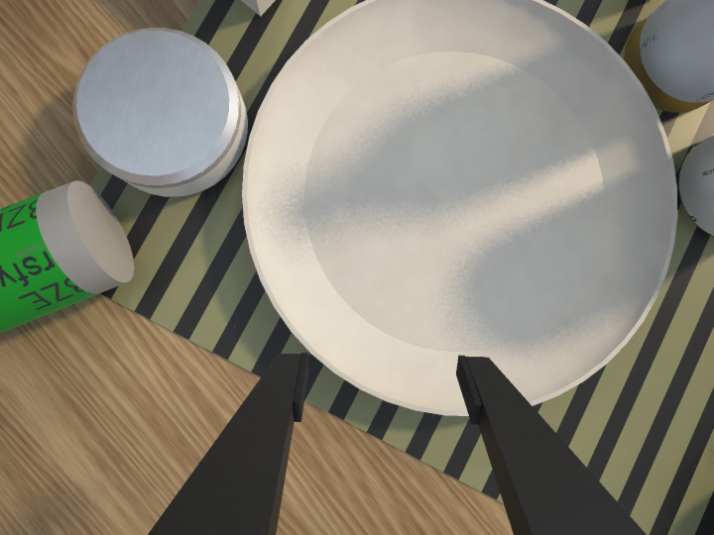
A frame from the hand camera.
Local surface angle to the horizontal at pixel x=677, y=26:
90°
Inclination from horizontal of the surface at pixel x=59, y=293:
62°
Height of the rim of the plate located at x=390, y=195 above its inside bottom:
1.7 cm
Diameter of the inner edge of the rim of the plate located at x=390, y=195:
24.1 cm
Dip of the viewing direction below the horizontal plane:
85°
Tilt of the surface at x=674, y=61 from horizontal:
90°
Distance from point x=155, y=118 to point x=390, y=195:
13.2 cm
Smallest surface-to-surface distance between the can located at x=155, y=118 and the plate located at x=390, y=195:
0.5 cm
